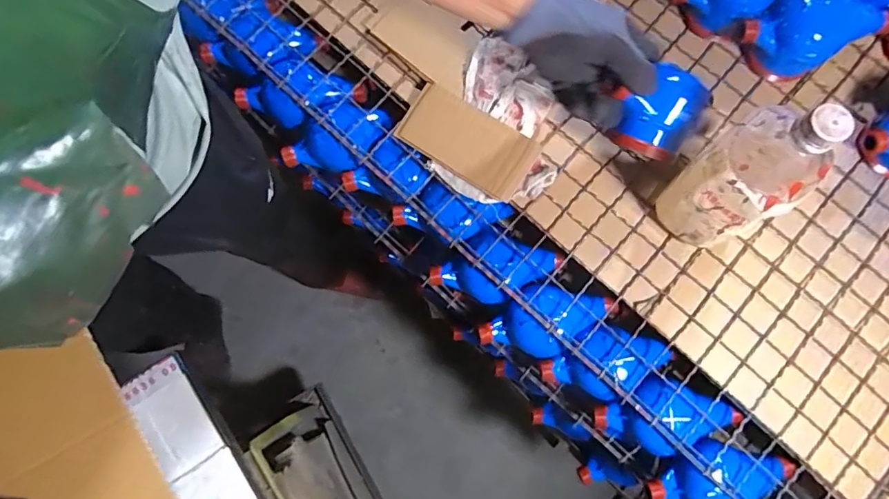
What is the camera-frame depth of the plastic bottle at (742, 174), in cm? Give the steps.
Edge pixels: (660, 223), (853, 116)
Real size across the view ~ 20.3 cm
Size in the image = sqrt((853 - 660)**2 + (223 - 116)**2) = 221 px
Focal length ~ 490 px
Depth = focal length * real size / size in the image = 490 * 20.3 / 221 = 45.0 cm
